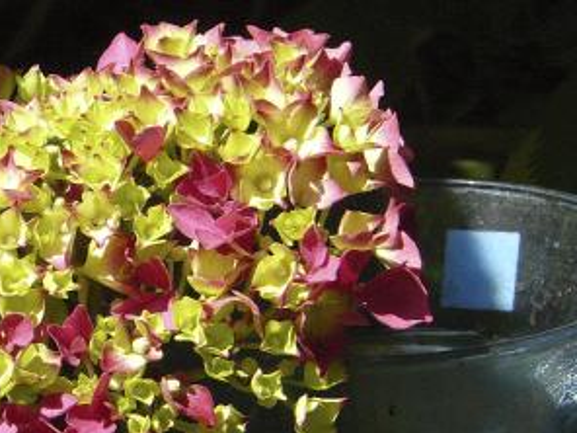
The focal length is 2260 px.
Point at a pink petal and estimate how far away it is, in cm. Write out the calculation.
Position in the image: (396, 299)
Edge pixels: (361, 287), (429, 311)
Size in pixels = sqrt((429 - 361)^2 + (311 - 287)^2) = 72 px
Physical size ≈ 1.7 cm
Distance from the camera = focal length * physical size / size in pixels = 2260 * 1.7 / 72 = 53.4 cm
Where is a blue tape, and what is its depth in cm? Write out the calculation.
Position in the image: (480, 270)
Edge pixels: (474, 309), (486, 231)
Size in pixels = sqrt((486 - 474)^2 + (309 - 231)^2) = 79 px
Physical size ≈ 2.2 cm
Distance from the camera = focal length * physical size / size in pixels = 2260 * 2.2 / 79 = 62.9 cm
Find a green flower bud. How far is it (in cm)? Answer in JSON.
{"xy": [316, 420], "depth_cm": 51.7}
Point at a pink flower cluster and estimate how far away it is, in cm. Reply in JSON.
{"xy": [84, 281], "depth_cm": 53.7}
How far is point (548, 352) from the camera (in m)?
0.54
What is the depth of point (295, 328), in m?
0.51
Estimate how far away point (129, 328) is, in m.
0.52
